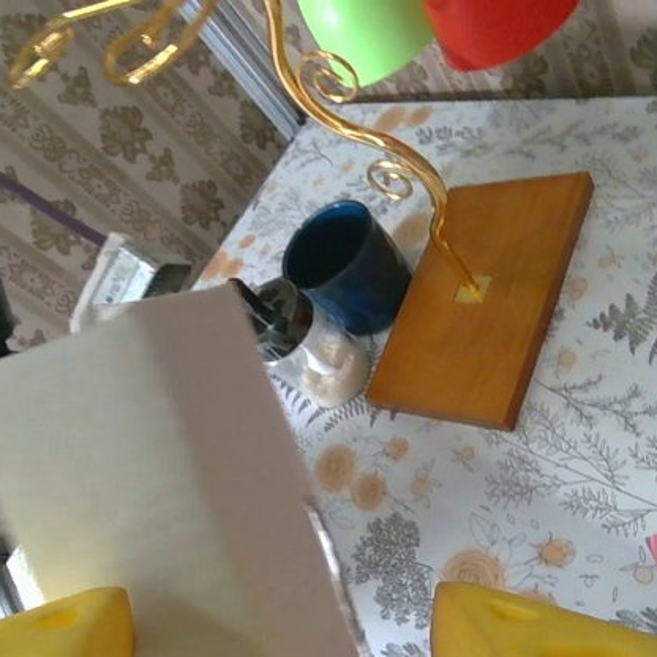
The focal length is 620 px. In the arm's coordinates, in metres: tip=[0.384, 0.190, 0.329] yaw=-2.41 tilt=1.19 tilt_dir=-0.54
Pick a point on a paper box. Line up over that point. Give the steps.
Paper box: at (161, 474)
Spot straight below the gripper: (282, 613)
Offset right in the picture ≈ -0.004 m
Offset up in the picture ≈ 0.015 m
Picture right, in the arm's axes = (cos(yaw), sin(yaw)) = (cos(-2.41), sin(-2.41)) = (-0.744, -0.668)
Picture up, in the arm's axes = (-sin(yaw), cos(yaw)) = (0.668, -0.744)
Move = offset right * picture right + offset up * picture up = -0.004 * (-0.744, -0.668) + 0.015 * (0.668, -0.744) = (0.013, -0.008) m
New position = tip + move = (0.384, 0.190) + (0.013, -0.008) = (0.397, 0.182) m
Length of the move = sqrt(0.013^2 + (-0.008)^2) = 0.015 m
Lined up already (within 0.02 m)? 0.015 < 0.02, so yes
